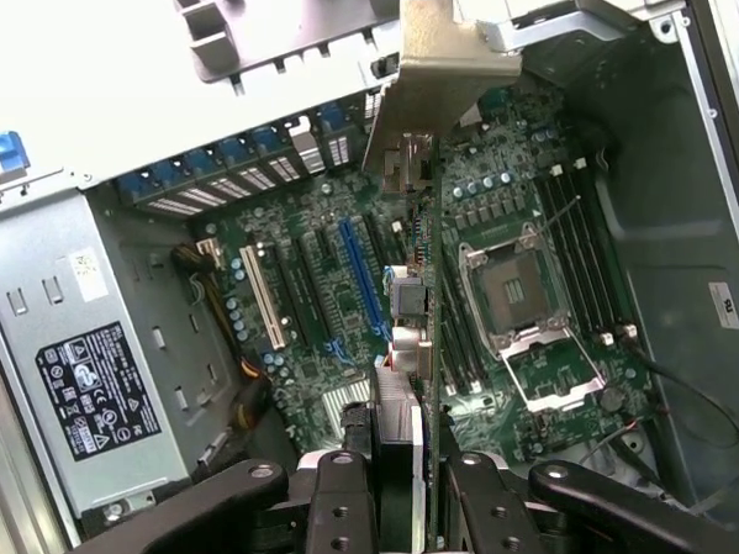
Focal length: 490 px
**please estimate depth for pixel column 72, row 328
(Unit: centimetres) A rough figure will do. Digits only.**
26

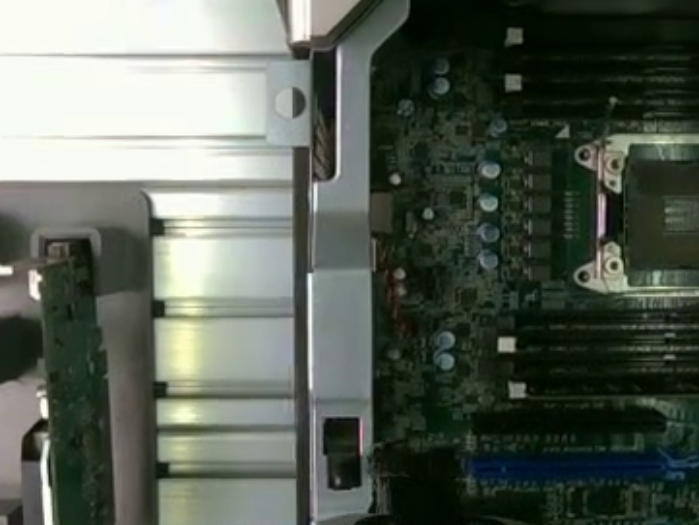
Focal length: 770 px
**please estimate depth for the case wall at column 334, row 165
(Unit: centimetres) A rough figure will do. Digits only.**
22

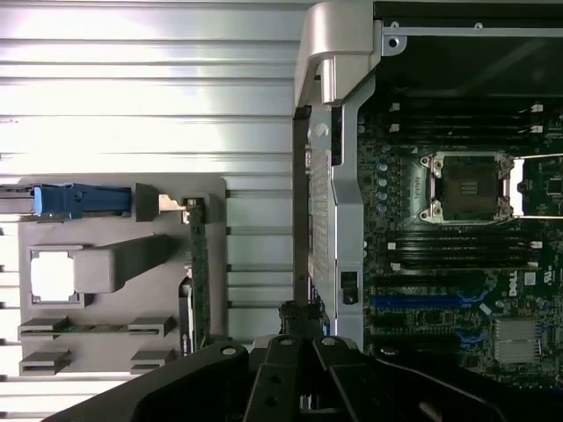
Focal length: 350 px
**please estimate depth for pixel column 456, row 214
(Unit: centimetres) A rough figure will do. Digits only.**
35

